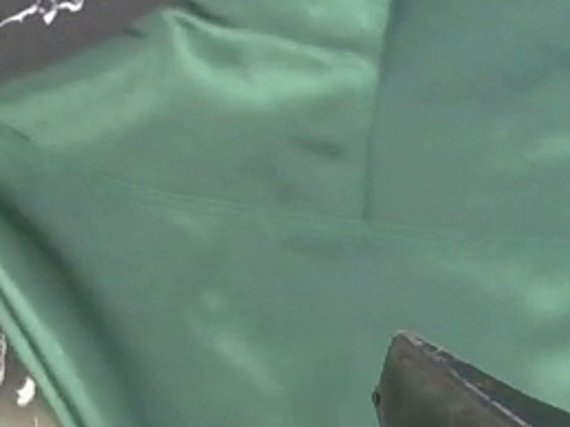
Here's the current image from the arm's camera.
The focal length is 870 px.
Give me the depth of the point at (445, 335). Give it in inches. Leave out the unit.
12
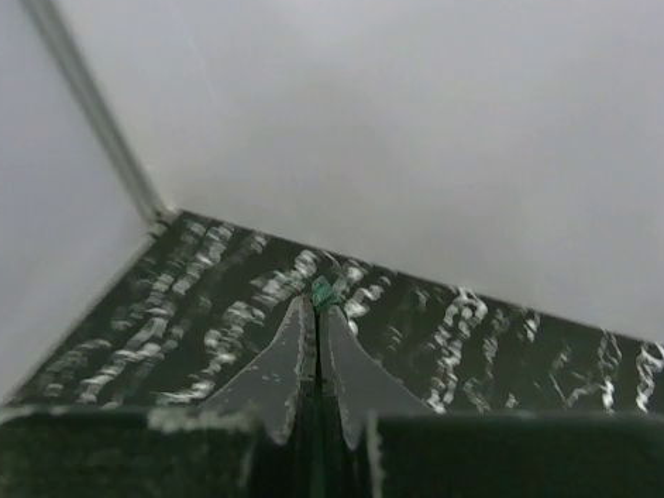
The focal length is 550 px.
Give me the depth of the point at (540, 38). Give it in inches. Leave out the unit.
17
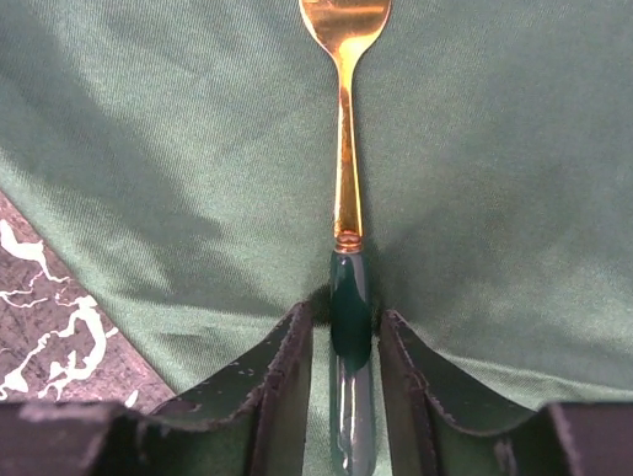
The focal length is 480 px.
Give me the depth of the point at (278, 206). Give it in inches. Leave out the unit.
6
